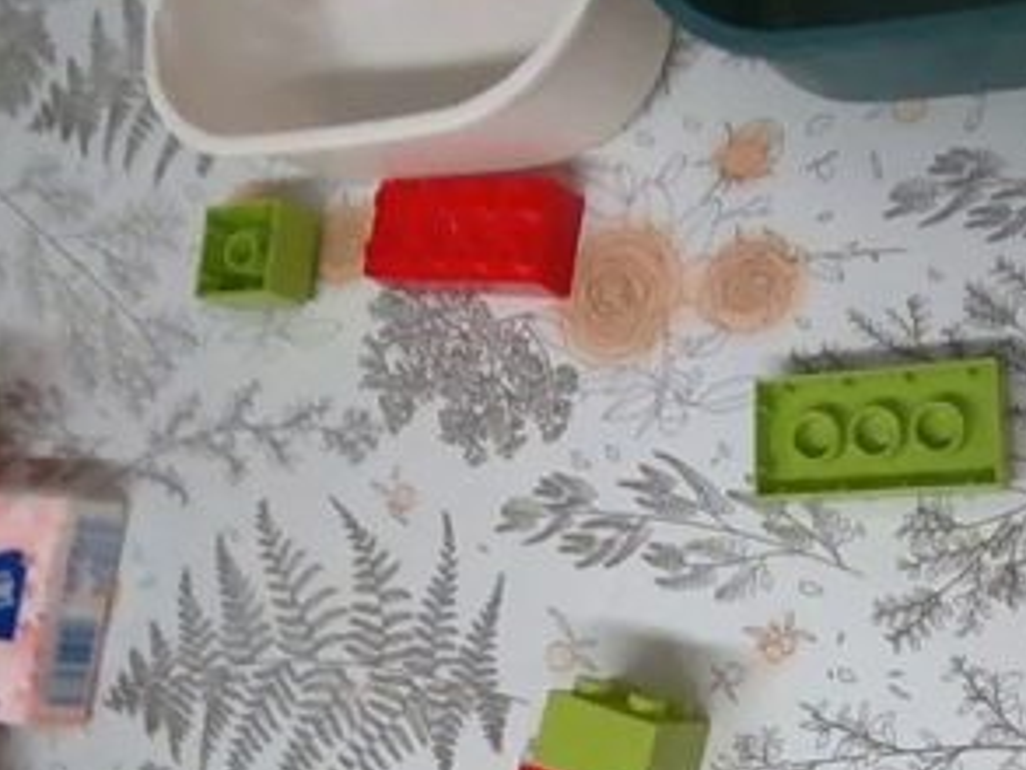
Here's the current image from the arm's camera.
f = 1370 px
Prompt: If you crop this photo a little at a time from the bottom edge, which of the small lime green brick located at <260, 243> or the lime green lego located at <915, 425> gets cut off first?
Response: The lime green lego

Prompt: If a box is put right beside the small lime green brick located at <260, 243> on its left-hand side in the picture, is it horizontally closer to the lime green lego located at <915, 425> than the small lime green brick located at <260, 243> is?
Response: No

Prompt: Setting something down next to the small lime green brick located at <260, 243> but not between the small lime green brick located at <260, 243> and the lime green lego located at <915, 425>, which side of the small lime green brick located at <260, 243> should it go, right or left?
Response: Left

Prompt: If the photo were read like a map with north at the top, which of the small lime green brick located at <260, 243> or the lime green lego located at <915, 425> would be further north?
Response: The small lime green brick

